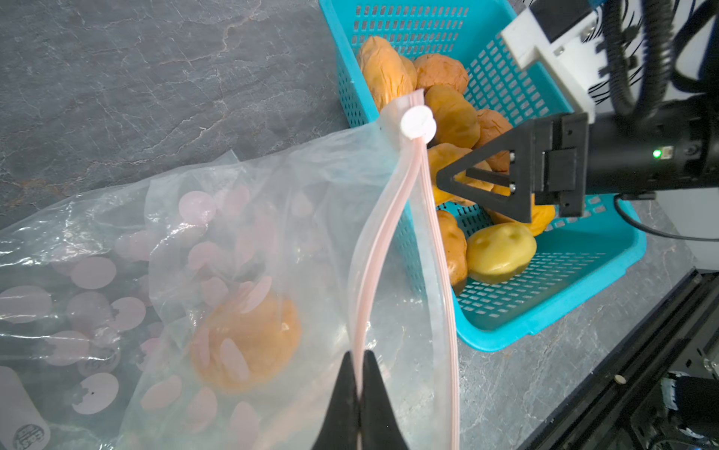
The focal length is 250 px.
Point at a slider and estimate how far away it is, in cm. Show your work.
Location: (418, 123)
Opposite edges: (411, 140), (427, 107)
Size in the image = sqrt((427 - 411)**2 + (140 - 107)**2) = 37 px
Real size ~ 1.8 cm
Depth = focal length * real size / size in the image = 250 * 1.8 / 37 = 12.2 cm
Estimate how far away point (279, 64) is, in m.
0.332
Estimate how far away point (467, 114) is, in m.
0.302
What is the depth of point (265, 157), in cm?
28.6
